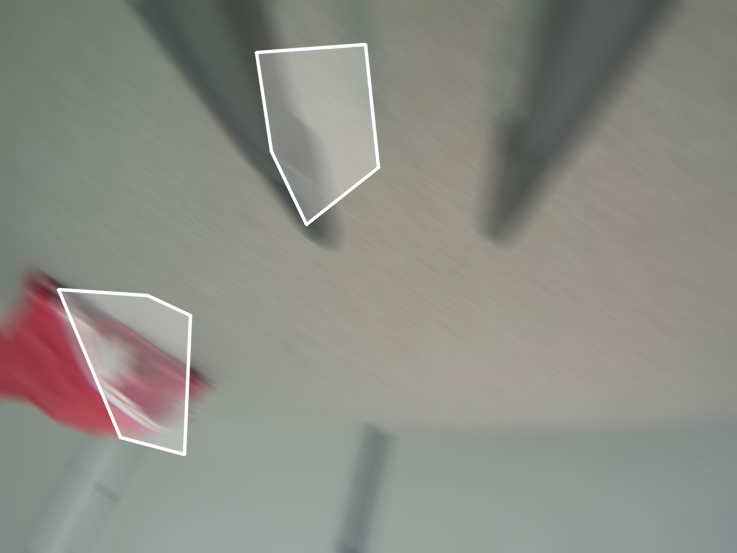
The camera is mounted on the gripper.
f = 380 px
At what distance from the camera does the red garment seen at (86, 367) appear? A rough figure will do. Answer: 31 cm
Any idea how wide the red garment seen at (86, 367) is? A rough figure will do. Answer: 15 cm
